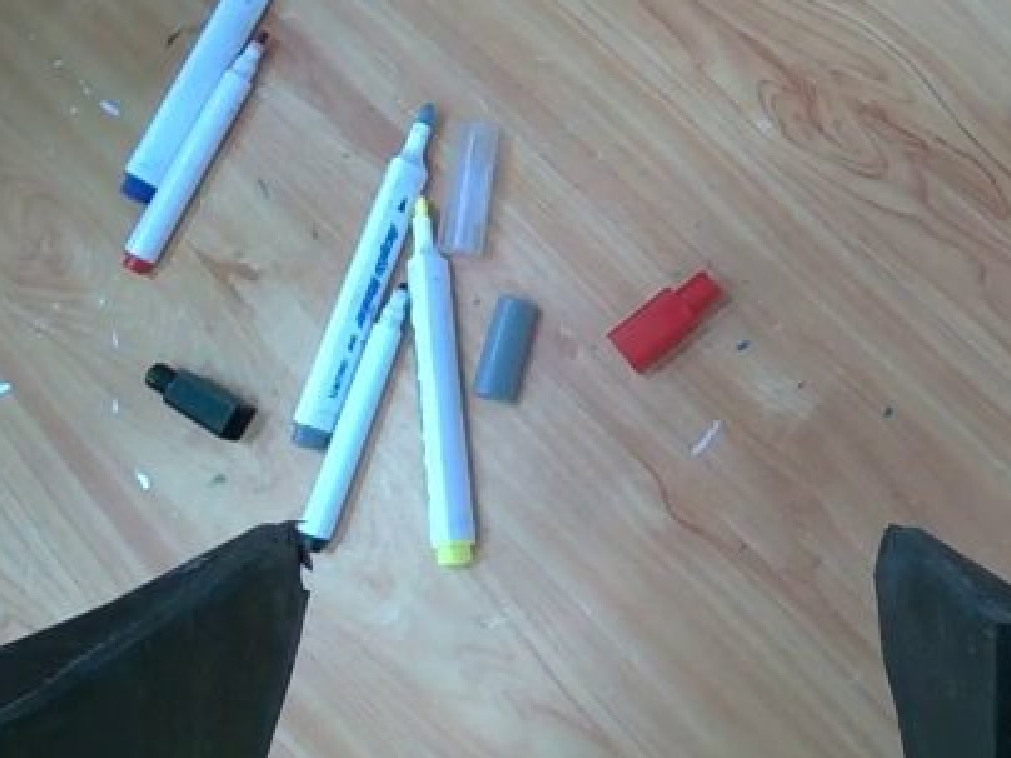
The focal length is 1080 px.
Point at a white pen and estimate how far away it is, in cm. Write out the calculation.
Position in the image: (376, 258)
Opposite edges: (305, 445), (432, 110)
Size in pixels = √((432 - 305)² + (445 - 110)²) = 358 px
Physical size ≈ 11.0 cm
Depth = focal length × physical size / size in pixels = 1080 × 11.0 / 358 = 33.2 cm
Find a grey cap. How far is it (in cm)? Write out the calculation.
Position in the image: (501, 363)
Opposite edges: (493, 398), (519, 298)
Size in pixels = √((519 - 493)² + (398 - 298)²) = 103 px
Physical size ≈ 3.0 cm
Depth = focal length × physical size / size in pixels = 1080 × 3.0 / 103 = 31.5 cm
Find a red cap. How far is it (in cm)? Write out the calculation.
Position in the image: (649, 333)
Opposite edges: (624, 354), (715, 284)
Size in pixels = √((715 - 624)² + (354 - 284)²) = 115 px
Physical size ≈ 3.3 cm
Depth = focal length × physical size / size in pixels = 1080 × 3.3 / 115 = 31.0 cm
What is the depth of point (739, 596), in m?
0.306
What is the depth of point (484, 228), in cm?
32.6
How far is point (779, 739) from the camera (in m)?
0.300
